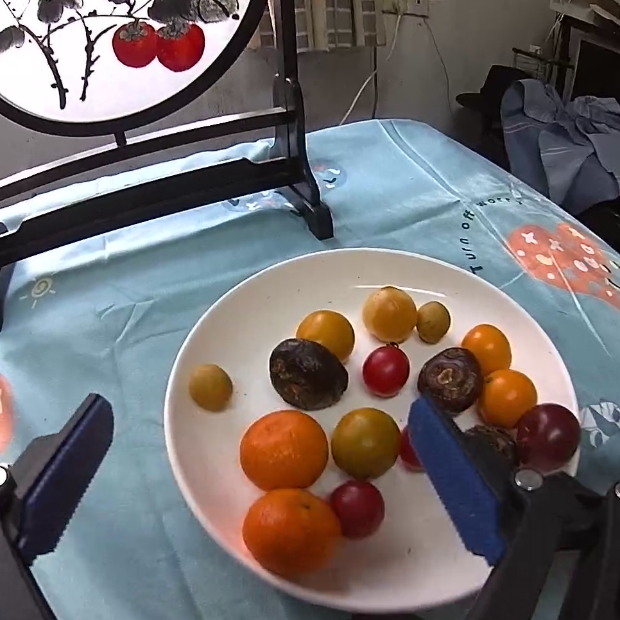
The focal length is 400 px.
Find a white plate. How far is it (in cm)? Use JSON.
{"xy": [414, 565], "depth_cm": 15.4}
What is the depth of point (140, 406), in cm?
25.2
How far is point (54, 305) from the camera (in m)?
0.330
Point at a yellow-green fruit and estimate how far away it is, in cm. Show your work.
Position in the image: (211, 388)
Edges: (190, 376), (230, 397)
Size in the image = √((230 - 190)² + (397 - 376)²) = 45 px
Real size ≈ 2.7 cm
Depth = focal length × real size / size in the image = 400 × 2.7 / 45 = 24.0 cm
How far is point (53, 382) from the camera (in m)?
0.264
